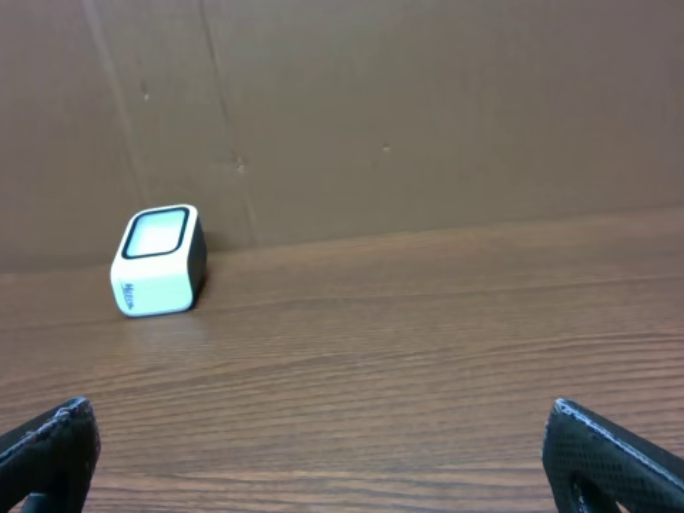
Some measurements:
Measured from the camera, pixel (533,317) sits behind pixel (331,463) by 118 millimeters.
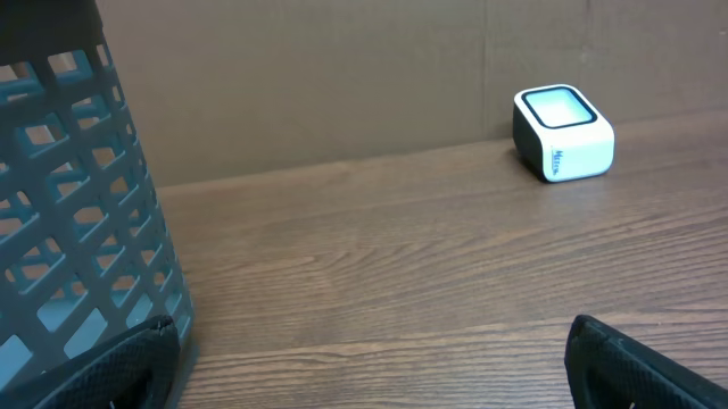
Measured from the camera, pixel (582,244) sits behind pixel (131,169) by 132 millimeters.
